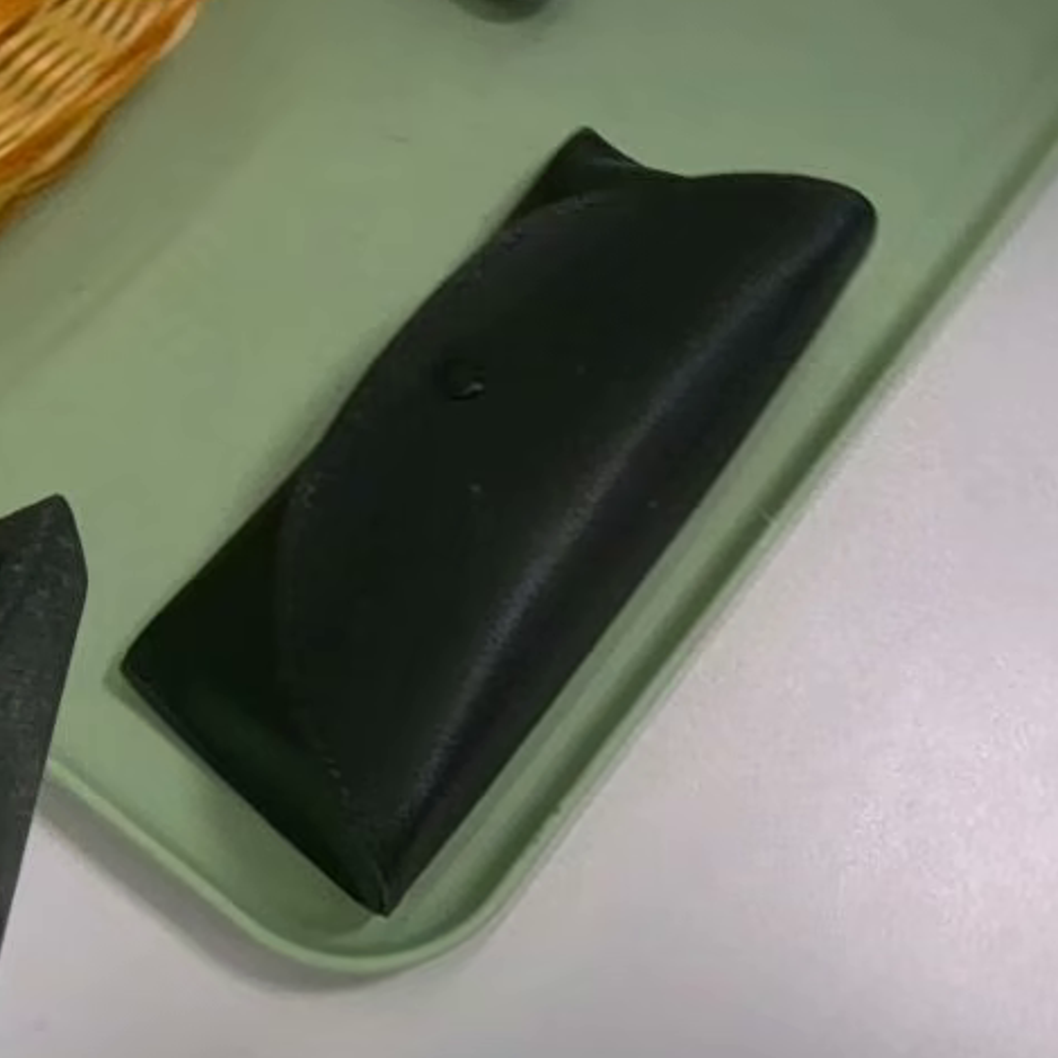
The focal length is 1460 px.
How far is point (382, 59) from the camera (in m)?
0.338
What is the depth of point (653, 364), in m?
0.281
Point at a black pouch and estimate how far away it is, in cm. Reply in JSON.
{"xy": [355, 662], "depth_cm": 26.0}
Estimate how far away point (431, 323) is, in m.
0.287
